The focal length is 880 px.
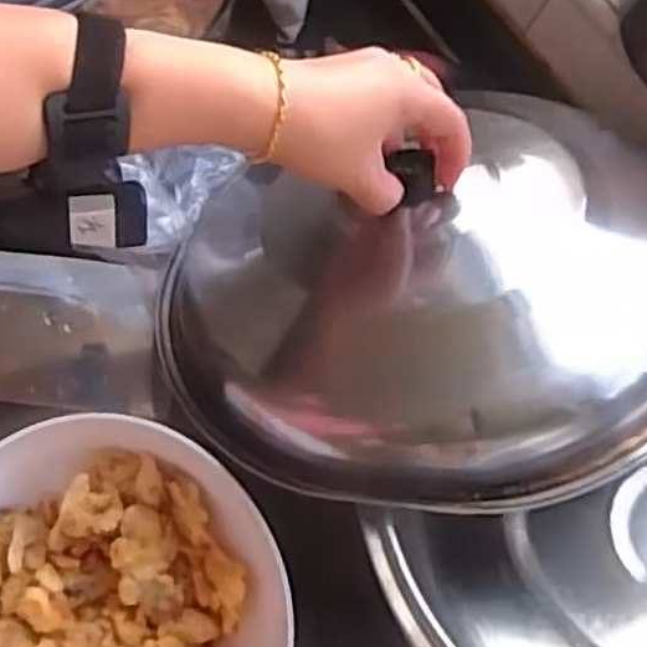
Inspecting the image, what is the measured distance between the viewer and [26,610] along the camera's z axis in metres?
0.481

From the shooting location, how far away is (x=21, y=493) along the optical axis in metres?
0.504

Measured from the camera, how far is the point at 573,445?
1.467ft

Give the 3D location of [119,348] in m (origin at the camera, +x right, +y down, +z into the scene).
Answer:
(-0.137, 0.016, 0.575)

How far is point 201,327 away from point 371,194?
0.519 feet

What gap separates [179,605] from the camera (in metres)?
0.505

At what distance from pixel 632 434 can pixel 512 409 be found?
5.9cm

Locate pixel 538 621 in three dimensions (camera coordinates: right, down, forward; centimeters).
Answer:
(9.4, 13.6, 45.1)

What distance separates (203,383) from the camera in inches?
20.45

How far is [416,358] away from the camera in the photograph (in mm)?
447

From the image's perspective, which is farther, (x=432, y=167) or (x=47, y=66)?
(x=432, y=167)

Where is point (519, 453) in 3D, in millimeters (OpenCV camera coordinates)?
(88, 59, 449)

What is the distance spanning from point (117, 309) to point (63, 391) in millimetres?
66

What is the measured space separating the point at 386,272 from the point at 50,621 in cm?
26.4

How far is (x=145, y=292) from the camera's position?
1.945ft

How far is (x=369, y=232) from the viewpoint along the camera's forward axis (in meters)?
0.482

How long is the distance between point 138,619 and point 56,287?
8.63 inches

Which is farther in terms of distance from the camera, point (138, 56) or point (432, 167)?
point (432, 167)

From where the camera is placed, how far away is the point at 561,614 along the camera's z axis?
1.483ft

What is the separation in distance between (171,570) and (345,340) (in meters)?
0.174
